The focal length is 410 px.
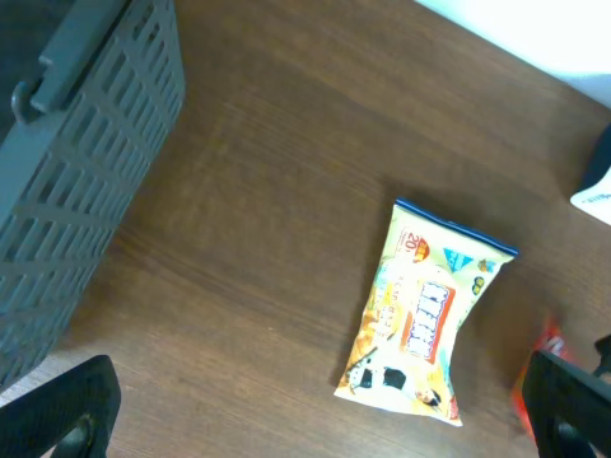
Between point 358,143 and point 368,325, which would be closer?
point 368,325

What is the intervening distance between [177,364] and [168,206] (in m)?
0.168

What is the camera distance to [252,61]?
0.477 m

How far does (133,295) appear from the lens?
44.2 centimetres

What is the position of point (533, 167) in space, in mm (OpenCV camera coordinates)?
(281, -76, 493)

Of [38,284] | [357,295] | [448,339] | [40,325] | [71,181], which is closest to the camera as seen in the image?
[71,181]

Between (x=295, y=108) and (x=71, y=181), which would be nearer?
(x=71, y=181)

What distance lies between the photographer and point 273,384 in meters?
0.445

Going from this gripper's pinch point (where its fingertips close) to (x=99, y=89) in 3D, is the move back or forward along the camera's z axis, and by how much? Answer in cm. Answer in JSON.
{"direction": "forward", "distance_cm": 14.9}

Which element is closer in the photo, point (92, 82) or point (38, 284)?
point (92, 82)

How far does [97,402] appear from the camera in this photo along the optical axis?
8.8 centimetres

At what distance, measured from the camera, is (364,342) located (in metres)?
0.438

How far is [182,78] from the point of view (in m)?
0.404

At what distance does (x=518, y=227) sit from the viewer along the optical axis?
48.4 centimetres

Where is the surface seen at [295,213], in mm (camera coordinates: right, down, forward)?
(-10, -18, 465)

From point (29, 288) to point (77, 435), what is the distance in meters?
0.246

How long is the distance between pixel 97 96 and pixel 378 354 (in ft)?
1.124

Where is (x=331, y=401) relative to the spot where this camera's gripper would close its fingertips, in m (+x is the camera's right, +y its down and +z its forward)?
(0.025, 0.154, 0.353)

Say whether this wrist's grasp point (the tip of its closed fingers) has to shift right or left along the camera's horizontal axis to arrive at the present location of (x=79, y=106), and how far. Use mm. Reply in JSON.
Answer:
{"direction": "left", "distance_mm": 128}

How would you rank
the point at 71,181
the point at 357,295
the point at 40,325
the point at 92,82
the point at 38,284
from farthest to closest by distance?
the point at 357,295, the point at 40,325, the point at 38,284, the point at 71,181, the point at 92,82

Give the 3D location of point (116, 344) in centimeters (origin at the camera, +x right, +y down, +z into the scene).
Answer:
(-19.5, 12.0, 43.6)

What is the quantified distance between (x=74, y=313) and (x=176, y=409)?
0.473 ft

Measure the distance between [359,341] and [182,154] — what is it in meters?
0.280

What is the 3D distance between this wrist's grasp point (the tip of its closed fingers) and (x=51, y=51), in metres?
0.211

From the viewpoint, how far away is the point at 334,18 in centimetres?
49.0

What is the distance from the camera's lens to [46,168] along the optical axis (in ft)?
0.756

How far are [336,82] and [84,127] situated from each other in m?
0.307
